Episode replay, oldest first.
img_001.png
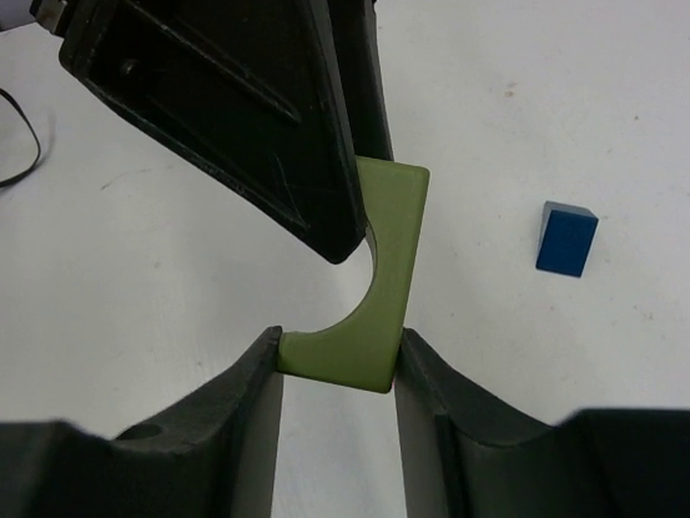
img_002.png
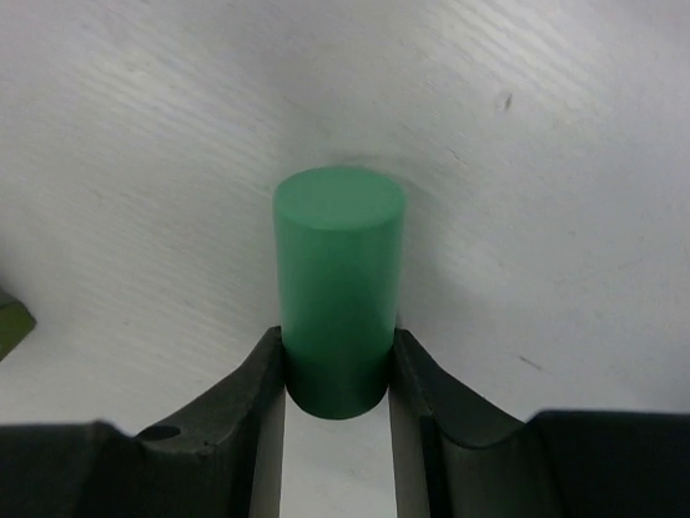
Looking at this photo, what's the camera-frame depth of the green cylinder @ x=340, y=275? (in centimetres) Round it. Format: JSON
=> {"answer_cm": 10}
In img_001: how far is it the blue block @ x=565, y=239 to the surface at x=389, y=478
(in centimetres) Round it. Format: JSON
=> {"answer_cm": 19}
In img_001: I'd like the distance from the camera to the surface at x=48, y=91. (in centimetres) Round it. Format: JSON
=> {"answer_cm": 47}
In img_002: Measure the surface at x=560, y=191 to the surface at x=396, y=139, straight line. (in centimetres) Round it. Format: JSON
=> {"answer_cm": 4}
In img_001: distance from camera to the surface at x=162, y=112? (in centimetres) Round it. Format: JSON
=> {"answer_cm": 12}
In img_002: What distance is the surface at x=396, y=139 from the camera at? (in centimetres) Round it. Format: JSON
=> {"answer_cm": 12}
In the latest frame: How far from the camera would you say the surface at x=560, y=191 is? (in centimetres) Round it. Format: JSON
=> {"answer_cm": 12}
